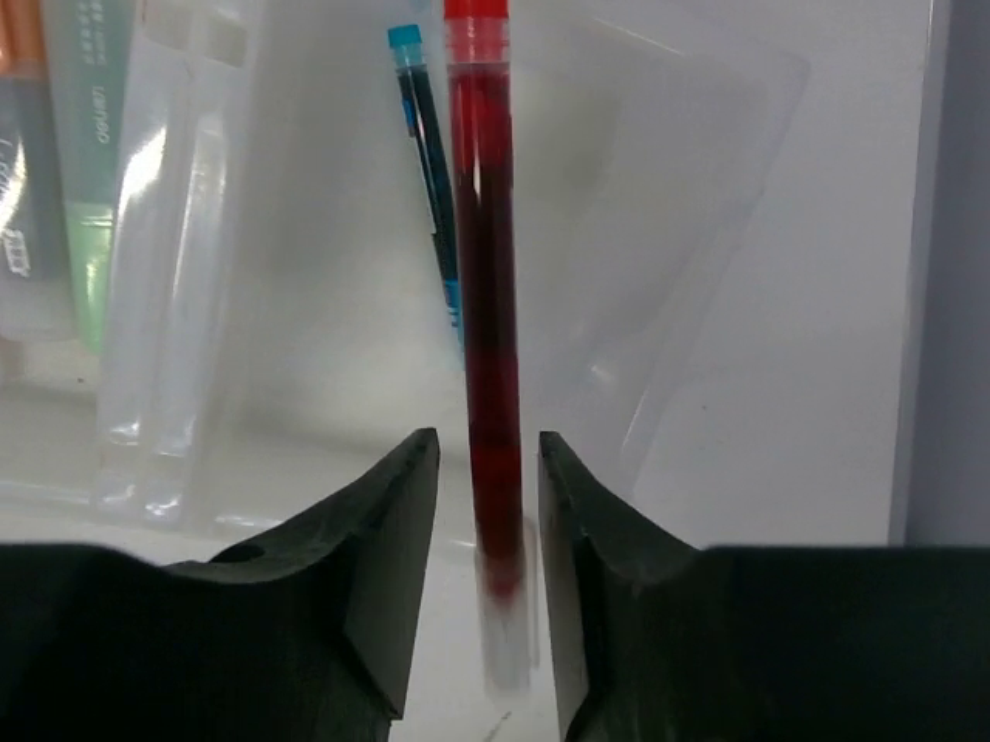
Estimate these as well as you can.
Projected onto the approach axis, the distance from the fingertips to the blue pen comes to 105 mm.
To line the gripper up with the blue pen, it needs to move 25 mm to the left.
